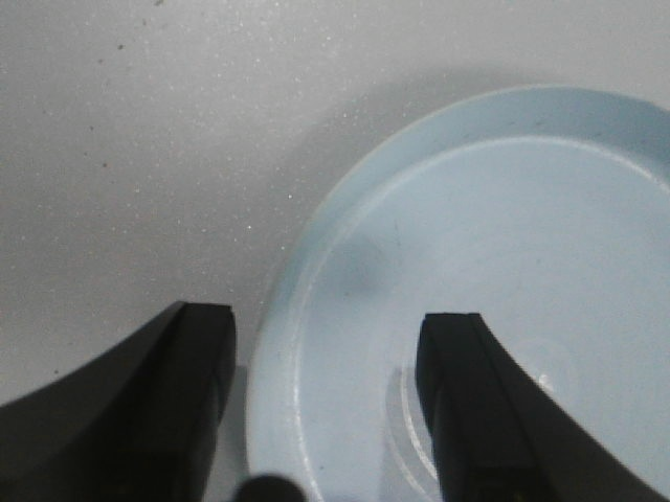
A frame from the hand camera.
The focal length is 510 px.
What's the camera depth reading for the plate at x=501, y=208?
Answer: 169mm
In this picture, how far from the camera is the surface at x=62, y=484?
Answer: 64mm
The surface at x=141, y=180 is how far from the camera?
Answer: 155mm
Report the depth value at the surface at x=103, y=191.
Answer: 154mm
How far off is the surface at x=62, y=484 from the surface at x=549, y=146?
Answer: 162mm
